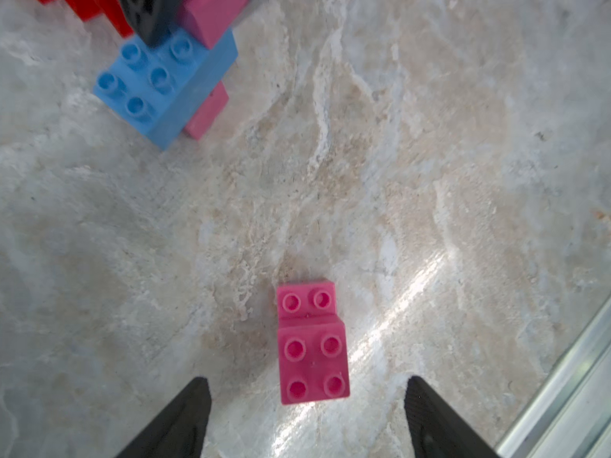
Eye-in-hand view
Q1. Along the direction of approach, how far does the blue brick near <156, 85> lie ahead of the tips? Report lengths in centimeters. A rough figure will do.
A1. around 7 cm

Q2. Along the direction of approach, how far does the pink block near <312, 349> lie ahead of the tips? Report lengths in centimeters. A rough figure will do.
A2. around 2 cm

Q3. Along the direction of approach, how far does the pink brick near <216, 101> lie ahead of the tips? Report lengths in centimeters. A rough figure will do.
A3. around 11 cm

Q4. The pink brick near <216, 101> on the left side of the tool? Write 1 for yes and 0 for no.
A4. 1

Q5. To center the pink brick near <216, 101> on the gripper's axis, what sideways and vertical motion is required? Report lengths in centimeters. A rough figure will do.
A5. 5 cm to the left and 9 cm up

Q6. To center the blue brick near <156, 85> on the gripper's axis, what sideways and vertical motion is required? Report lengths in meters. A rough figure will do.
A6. 0.07 m to the left and 0.09 m up

